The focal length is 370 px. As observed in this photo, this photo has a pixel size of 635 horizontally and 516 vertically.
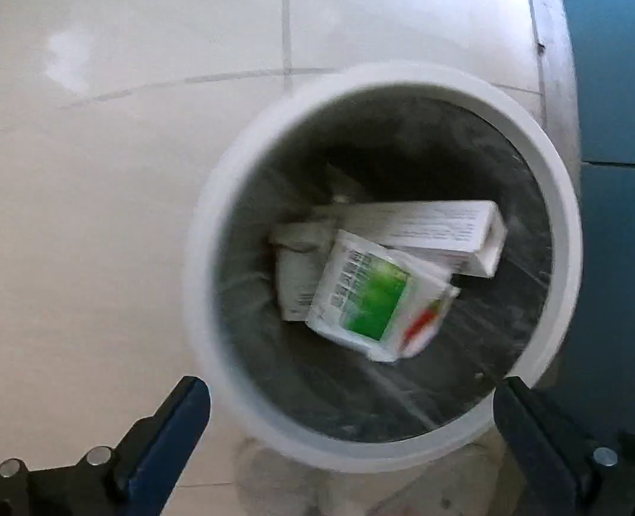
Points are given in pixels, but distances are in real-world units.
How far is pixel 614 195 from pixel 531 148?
0.270m

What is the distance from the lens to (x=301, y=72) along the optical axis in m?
0.378

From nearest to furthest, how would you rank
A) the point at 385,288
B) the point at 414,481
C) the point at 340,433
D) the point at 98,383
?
1. the point at 340,433
2. the point at 385,288
3. the point at 98,383
4. the point at 414,481

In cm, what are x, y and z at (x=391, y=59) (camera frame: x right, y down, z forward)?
(8.7, -24.6, 38.8)

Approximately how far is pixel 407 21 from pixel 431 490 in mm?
735

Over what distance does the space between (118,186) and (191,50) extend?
17.8cm

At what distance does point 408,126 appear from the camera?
0.213 m

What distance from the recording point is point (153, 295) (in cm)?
40.6

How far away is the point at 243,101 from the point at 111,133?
16.2 cm

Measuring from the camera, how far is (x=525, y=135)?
0.572 ft

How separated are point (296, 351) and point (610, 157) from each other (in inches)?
16.74

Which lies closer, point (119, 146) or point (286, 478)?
point (119, 146)

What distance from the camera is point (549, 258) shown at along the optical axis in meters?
0.227

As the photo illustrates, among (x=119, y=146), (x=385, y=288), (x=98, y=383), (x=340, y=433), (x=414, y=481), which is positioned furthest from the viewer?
(x=414, y=481)

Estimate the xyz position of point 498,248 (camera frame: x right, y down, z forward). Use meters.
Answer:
(0.133, -0.008, 0.242)

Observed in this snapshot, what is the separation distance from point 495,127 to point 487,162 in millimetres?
40

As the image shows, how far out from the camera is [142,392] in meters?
0.429

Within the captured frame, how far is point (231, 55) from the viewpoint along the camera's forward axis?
1.176 feet

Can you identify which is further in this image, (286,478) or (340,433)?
(286,478)

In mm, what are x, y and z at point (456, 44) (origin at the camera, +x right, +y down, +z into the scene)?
(179, -290, 394)

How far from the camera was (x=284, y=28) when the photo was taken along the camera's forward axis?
1.181 feet

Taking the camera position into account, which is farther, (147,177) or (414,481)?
(414,481)

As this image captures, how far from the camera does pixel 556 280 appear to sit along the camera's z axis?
0.224 m
